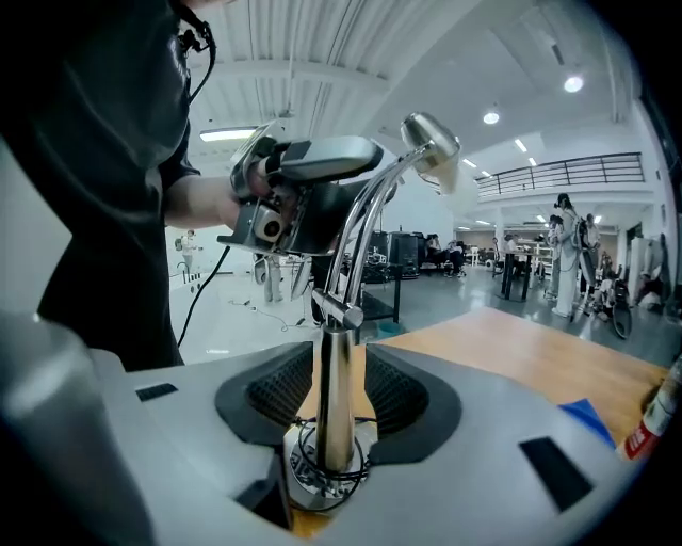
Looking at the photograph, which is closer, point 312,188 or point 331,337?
point 331,337

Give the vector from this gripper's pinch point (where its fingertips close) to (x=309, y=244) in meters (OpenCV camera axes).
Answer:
(-0.026, -0.080, 0.065)

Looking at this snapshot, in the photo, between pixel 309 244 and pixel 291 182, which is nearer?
pixel 291 182

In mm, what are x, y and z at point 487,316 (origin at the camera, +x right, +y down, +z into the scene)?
(665, 210, 558)

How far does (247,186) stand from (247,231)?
47 millimetres

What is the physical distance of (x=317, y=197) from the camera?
0.157 m

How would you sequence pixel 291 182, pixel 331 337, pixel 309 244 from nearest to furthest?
pixel 331 337, pixel 291 182, pixel 309 244

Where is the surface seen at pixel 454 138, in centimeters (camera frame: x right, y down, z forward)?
(12.1, -13.9, 12.0)

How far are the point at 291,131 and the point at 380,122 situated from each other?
1.435 meters

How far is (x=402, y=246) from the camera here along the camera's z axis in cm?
355.5

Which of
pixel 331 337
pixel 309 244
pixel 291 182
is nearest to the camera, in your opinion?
pixel 331 337

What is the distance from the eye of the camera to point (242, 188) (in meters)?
0.139

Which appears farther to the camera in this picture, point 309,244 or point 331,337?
point 309,244

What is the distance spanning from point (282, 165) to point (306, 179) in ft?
0.077

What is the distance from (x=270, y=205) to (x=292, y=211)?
0.080 feet

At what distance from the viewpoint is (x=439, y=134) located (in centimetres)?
11.9

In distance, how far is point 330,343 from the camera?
10.3cm

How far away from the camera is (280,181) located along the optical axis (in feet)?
0.458

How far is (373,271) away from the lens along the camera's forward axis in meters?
1.505

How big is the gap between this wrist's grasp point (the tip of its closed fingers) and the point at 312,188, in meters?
0.145

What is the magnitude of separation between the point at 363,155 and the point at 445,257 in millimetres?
5057

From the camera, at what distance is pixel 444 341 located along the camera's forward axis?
17.26 inches

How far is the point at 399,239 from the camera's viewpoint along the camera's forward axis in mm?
3494

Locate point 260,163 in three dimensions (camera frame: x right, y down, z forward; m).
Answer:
(-0.078, -0.104, 0.133)

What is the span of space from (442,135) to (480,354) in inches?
21.80
